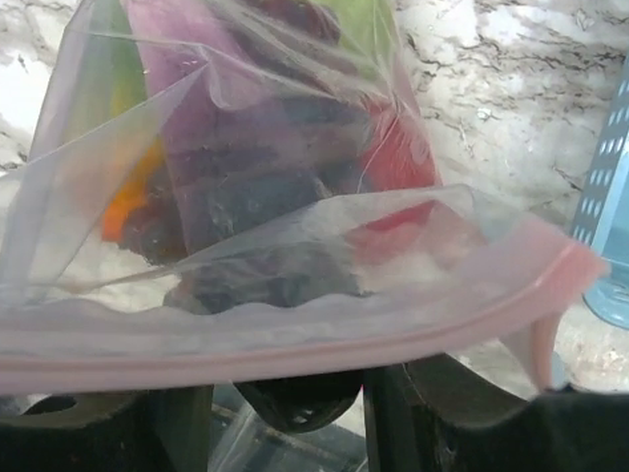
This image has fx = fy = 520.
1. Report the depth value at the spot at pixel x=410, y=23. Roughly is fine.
30 cm
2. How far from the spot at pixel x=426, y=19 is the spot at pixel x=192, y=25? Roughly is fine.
18 cm
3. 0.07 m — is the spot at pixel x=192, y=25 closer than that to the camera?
no
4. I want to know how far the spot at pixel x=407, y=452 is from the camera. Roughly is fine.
6 cm
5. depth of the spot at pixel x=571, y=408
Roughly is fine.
3 cm
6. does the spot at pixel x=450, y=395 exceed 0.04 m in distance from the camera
yes
